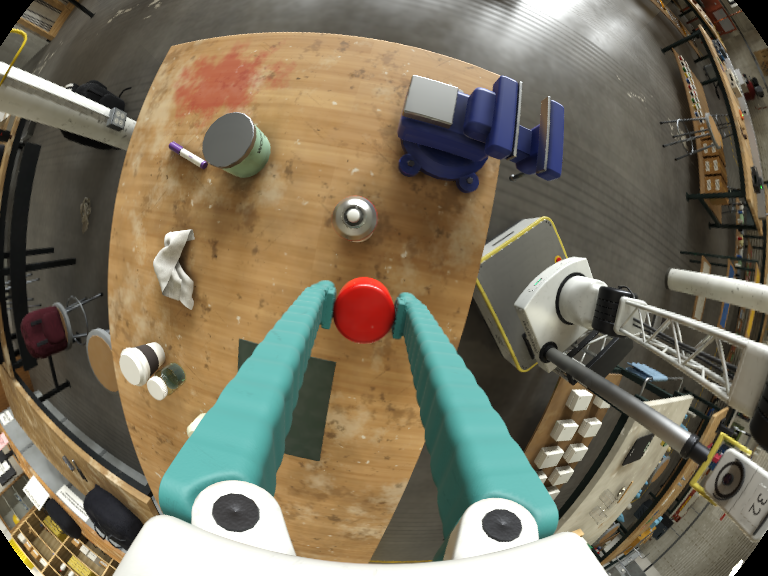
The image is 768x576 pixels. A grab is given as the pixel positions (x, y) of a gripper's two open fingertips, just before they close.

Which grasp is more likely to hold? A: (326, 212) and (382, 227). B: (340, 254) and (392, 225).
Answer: A

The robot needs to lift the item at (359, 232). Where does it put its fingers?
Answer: [[327, 230], [382, 208]]

